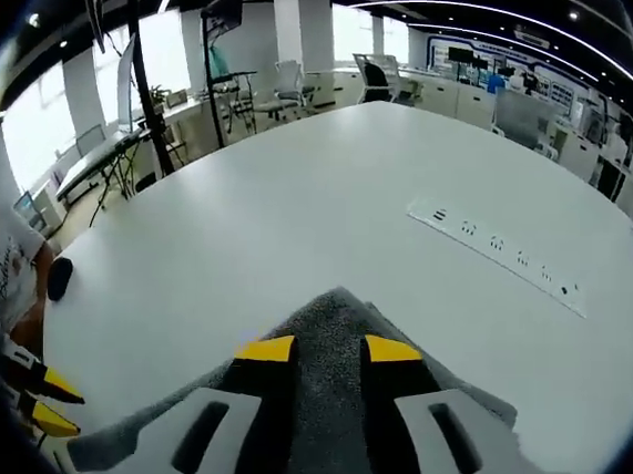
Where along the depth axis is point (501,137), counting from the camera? About 516 mm.
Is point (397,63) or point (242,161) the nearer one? Point (242,161).
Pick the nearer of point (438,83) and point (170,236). Point (170,236).
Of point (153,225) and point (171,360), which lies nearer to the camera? Point (171,360).
